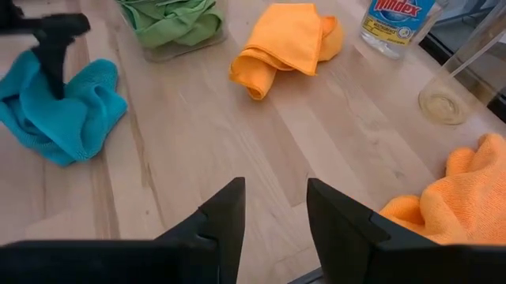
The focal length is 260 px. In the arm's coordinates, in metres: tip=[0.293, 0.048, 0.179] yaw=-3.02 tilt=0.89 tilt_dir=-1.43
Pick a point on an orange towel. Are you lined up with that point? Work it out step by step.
Orange towel: pixel (455, 215)
Spot straight below the gripper: (267, 251)
Gap right in the picture ≈ 0.189 m
Gap up in the picture ≈ 0.027 m
Picture right, in the arm's axes = (cos(yaw), sin(yaw)) = (cos(-3.02), sin(-3.02)) = (-0.993, -0.121)
Picture up, in the arm's axes = (-sin(yaw), cos(yaw)) = (0.121, -0.993)
Move = gap right × picture right + gap up × picture up = 0.189 × (-0.993, -0.121) + 0.027 × (0.121, -0.993) = (-0.184, -0.050) m
Target = tip + move = (0.293, 0.048) + (-0.184, -0.050) = (0.109, -0.002) m
Distance to move = √((-0.184)² + (-0.050)²) = 0.191 m
Lined up (within 0.02 m)? 0.191 ≥ 0.02, so no
